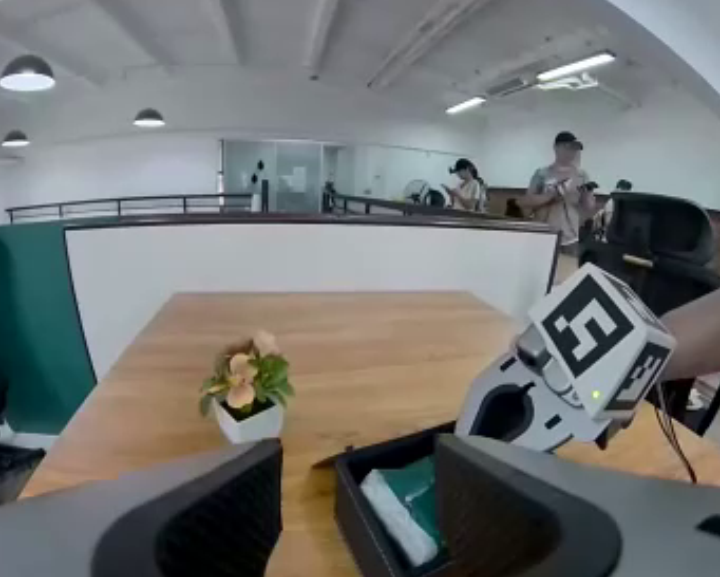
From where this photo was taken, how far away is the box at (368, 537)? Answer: 21 cm
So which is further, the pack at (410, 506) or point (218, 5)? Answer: point (218, 5)
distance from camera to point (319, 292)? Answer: 101 cm
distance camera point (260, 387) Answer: 35 cm
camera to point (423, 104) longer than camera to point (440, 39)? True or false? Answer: true
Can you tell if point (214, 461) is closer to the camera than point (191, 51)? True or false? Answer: true
